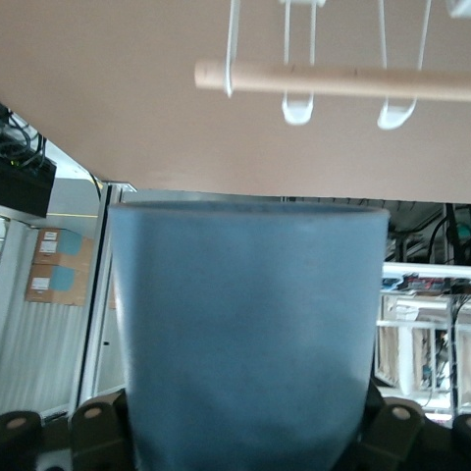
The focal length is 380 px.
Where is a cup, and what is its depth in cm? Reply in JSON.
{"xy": [248, 334], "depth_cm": 8.6}
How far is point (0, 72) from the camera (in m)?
0.494
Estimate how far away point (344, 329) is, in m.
0.094
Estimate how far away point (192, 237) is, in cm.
8.4
